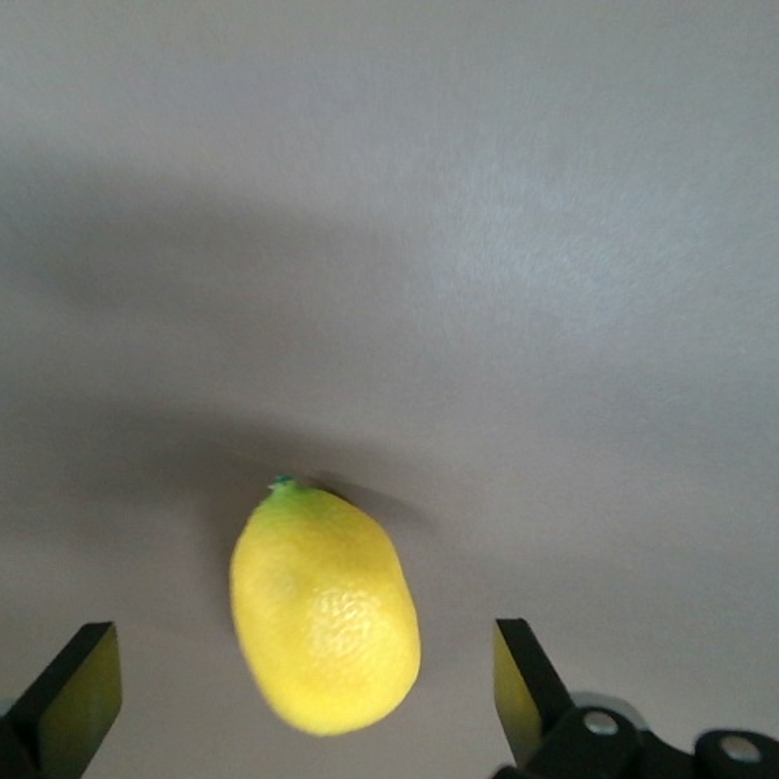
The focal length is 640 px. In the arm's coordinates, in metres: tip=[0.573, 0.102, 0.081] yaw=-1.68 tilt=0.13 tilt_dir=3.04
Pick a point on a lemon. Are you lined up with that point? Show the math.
Lemon: at (326, 611)
Where the gripper would land: (315, 543)
Error right in the image ≈ 0.004 m
Error up in the image ≈ -0.018 m
Image right, in the arm's axes = (cos(yaw), sin(yaw)) = (cos(-1.68), sin(-1.68)) = (-0.109, -0.994)
Image up, in the arm's axes = (-sin(yaw), cos(yaw)) = (0.994, -0.109)
Move = error right × image right + error up × image up = 0.004 × (-0.109, -0.994) + (-0.018) × (0.994, -0.109) = (-0.018, -0.002) m
Goal = tip + move = (0.573, 0.102) + (-0.018, -0.002) = (0.555, 0.100) m
Length of the move = √((-0.018)² + (-0.002)²) = 0.018 m
Lined up (within 0.02 m)? 0.018 < 0.02, so yes
